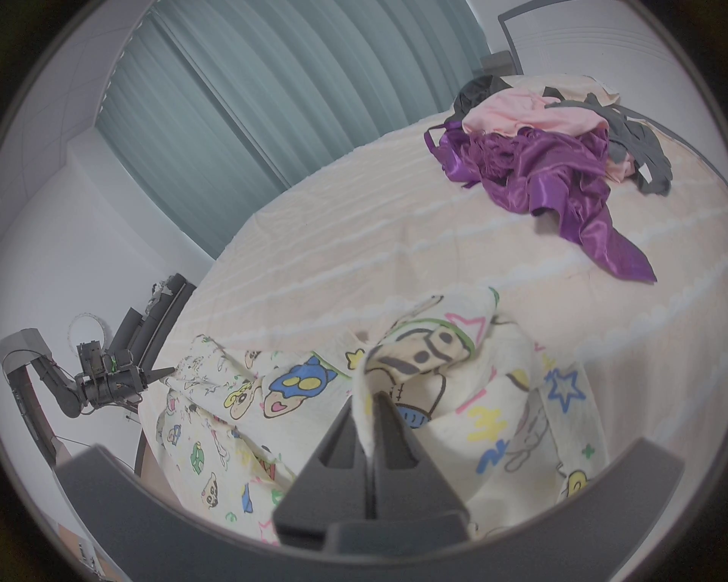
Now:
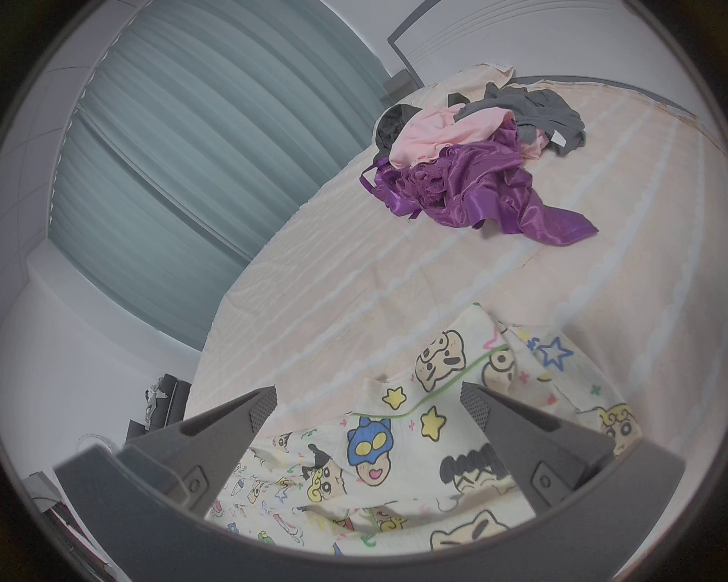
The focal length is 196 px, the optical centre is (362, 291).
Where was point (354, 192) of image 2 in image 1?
[414, 147]
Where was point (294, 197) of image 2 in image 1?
[353, 139]
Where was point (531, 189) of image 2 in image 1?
[604, 204]
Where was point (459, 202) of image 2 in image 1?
[523, 185]
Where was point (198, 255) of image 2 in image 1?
[240, 169]
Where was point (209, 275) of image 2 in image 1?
[246, 191]
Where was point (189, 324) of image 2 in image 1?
[212, 233]
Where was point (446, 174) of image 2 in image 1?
[518, 152]
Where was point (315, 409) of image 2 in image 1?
[291, 341]
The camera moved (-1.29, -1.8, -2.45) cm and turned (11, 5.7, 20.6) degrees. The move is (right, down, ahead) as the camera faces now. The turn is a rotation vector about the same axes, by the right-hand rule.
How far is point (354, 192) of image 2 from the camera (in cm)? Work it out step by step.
Same point in image 1: (414, 147)
Lens distortion: too large to triangulate
Depth ~ 58.3 cm
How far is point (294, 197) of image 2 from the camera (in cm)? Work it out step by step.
Same point in image 1: (353, 139)
Lens distortion: too large to triangulate
Depth ~ 129.6 cm
